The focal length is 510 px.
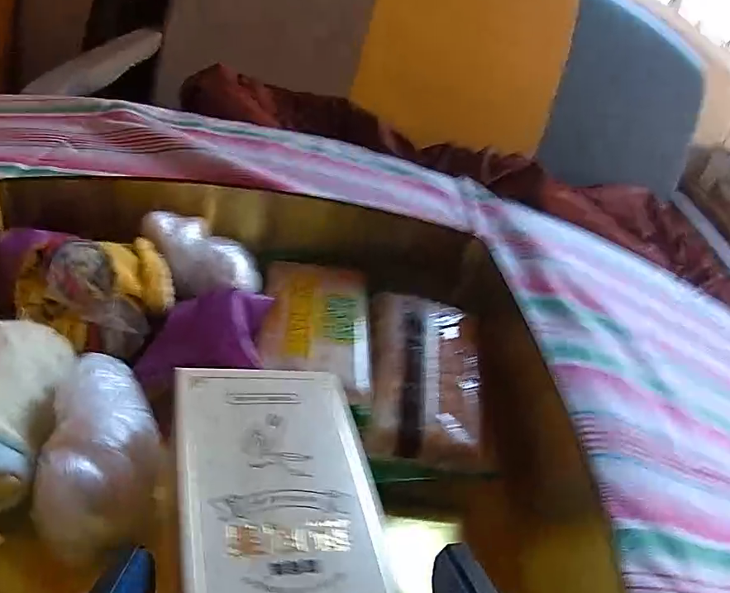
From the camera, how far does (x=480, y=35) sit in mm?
869

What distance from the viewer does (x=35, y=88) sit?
20.24 inches

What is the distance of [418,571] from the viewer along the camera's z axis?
0.169 meters

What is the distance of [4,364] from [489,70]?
3.150 ft

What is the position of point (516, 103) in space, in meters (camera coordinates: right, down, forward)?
(0.301, -0.389, 0.926)

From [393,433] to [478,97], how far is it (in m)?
0.881

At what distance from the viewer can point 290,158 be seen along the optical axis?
413mm

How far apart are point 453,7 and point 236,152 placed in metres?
0.687

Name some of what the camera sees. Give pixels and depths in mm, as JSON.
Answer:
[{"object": "gold-lined box", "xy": [569, 465], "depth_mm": 169}, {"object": "white box", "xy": [283, 523], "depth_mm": 104}]

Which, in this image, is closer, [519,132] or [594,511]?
[594,511]

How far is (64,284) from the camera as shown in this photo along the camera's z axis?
0.170 metres

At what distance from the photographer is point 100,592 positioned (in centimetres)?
7.5

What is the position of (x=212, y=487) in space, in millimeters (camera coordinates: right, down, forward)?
(-35, 44, 107)

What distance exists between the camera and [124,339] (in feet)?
0.600

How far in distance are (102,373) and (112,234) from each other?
124 millimetres

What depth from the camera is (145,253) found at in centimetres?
19.8

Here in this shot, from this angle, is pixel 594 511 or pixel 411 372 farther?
pixel 411 372

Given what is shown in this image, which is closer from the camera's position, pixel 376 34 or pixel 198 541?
pixel 198 541
